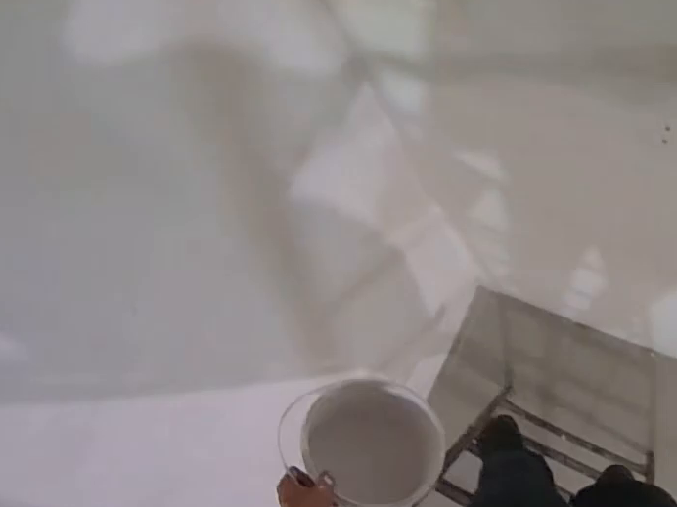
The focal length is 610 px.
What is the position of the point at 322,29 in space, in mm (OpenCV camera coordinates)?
(-36, -347, 904)

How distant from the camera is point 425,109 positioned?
3.545 ft

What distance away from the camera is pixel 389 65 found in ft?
3.220

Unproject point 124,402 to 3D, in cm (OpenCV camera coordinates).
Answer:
(-35.4, 23.8, 91.1)

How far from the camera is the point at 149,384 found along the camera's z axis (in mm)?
948

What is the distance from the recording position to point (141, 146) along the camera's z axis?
74.3cm

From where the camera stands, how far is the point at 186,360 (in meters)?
0.988

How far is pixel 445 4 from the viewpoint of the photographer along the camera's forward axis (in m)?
0.746

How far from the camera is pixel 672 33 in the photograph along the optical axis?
57.5cm

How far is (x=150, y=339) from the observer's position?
911 millimetres

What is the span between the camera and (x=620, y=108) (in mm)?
768
